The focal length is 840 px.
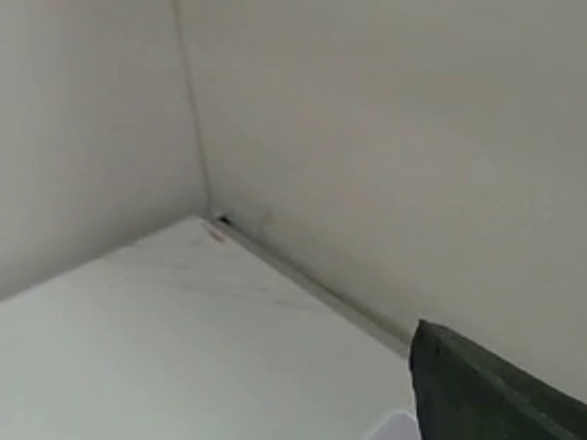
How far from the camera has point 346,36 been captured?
0.698m

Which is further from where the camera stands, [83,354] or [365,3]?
[83,354]

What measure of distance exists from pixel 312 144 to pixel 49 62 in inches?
11.15

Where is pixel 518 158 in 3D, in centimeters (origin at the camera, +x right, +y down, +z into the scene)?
(15.5, -4.2, 60.0)

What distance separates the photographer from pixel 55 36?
0.829 meters

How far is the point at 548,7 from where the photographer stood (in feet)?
1.747

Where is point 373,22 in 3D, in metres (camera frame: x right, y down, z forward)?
(0.060, -0.154, 0.663)

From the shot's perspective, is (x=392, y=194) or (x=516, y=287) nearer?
(x=516, y=287)

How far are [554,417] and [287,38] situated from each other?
691 mm

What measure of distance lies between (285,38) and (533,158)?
0.276 meters

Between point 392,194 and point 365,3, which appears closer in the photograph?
point 365,3

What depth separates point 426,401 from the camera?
0.143 metres

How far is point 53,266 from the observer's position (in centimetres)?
92.1

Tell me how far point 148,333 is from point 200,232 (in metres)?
0.181

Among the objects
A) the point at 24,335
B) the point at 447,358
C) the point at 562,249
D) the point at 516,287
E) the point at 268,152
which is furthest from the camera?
the point at 268,152

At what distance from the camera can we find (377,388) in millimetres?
717

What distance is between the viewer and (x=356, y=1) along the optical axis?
2.195 ft

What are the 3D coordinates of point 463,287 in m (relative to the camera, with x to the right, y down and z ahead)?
(0.137, 0.055, 0.698)

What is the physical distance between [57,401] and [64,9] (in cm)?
38.8

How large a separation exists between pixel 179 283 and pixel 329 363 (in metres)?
0.200

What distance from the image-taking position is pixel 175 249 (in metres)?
0.915

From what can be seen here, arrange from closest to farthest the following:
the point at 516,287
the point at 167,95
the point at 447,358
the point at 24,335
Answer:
the point at 447,358 < the point at 516,287 < the point at 24,335 < the point at 167,95

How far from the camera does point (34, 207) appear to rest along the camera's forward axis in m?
0.879
